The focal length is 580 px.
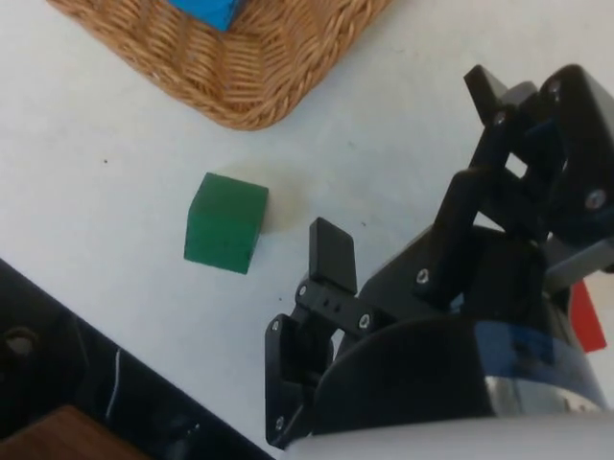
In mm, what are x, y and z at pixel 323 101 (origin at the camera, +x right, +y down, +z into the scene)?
(10, -95, 397)

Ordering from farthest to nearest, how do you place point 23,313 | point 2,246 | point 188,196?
point 23,313, point 2,246, point 188,196

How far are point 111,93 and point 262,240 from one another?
0.518 feet

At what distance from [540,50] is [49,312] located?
1.109m

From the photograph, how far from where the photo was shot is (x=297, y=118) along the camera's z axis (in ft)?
1.335

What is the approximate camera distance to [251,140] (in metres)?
0.423

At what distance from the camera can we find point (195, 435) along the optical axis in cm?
177.6

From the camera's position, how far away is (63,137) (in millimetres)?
441

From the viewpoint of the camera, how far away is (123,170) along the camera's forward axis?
1.483 feet

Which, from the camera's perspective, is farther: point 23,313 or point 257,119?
point 23,313

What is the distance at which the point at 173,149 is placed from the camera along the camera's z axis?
1.428ft

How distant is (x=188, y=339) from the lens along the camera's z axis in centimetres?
56.5

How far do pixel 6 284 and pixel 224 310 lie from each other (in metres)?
0.825

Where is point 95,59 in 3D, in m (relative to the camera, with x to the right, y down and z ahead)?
(-0.145, -0.123, 0.400)

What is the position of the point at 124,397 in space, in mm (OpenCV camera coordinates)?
(-441, 375, 1402)

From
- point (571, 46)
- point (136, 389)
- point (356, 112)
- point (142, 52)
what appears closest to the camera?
point (142, 52)

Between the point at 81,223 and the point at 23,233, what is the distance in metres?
0.057

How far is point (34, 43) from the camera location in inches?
15.65

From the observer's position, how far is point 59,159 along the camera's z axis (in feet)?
1.488

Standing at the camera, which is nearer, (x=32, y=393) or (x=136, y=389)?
(x=32, y=393)

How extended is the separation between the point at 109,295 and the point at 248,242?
0.193m

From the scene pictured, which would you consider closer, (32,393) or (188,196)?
(188,196)

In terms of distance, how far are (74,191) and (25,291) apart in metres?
0.838
